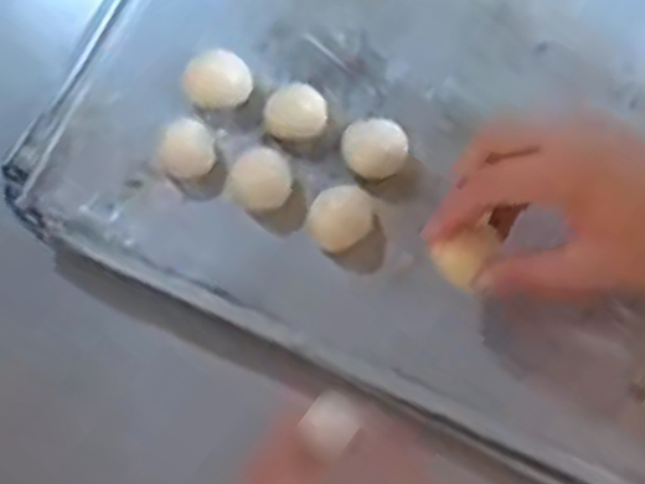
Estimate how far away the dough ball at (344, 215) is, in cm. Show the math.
Edge pixels: (339, 185), (339, 253)
Actual size ≈ 4.1 cm
Size in pixels = 253 - 185 = 68 px
Focal length ≈ 950 px
Depth = focal length × actual size / size in pixels = 950 × 4.1 / 68 = 57.3 cm
